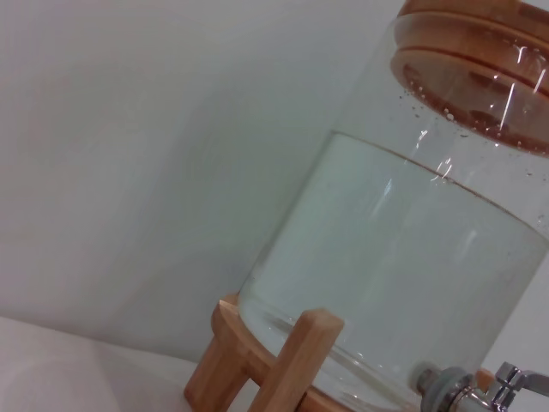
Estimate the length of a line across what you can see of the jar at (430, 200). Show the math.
Real span ≈ 13.3 cm
Endpoints: (327, 142), (539, 261)
Span in pixels = √((539 - 327)² + (261 - 142)²) = 243 px
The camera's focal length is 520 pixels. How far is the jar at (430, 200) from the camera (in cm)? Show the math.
Depth = focal length × real span / span in pixels = 520 × 13.3 / 243 = 28.5 cm
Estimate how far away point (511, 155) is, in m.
0.273
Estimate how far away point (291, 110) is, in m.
0.451
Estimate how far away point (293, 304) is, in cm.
29.5
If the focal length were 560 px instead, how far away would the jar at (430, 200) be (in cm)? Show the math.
Depth = focal length × real span / span in pixels = 560 × 13.3 / 243 = 30.7 cm
